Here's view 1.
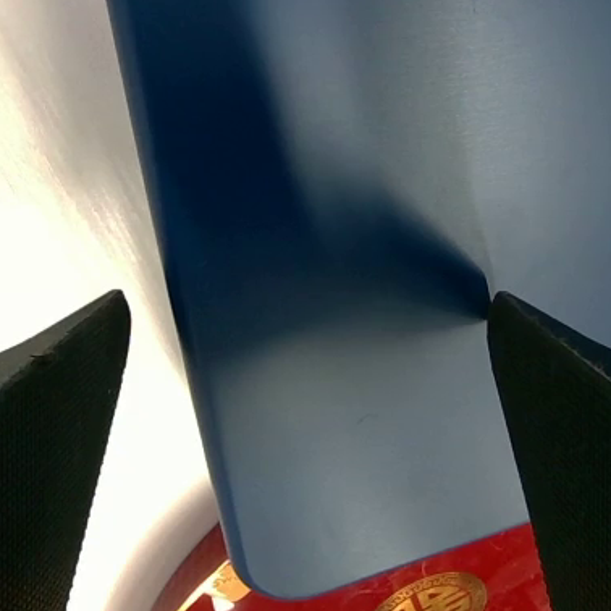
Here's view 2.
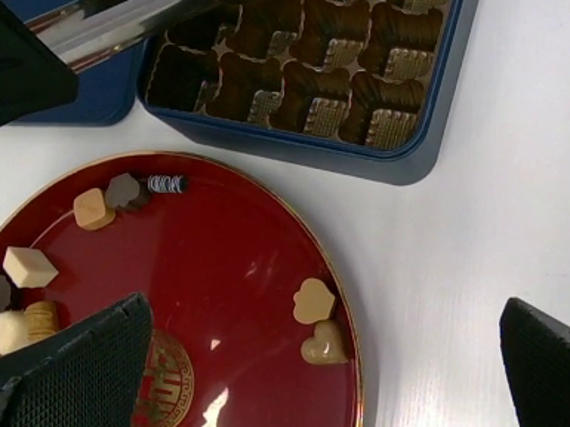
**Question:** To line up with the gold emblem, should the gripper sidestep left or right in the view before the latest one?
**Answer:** right

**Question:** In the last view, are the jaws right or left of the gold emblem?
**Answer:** right

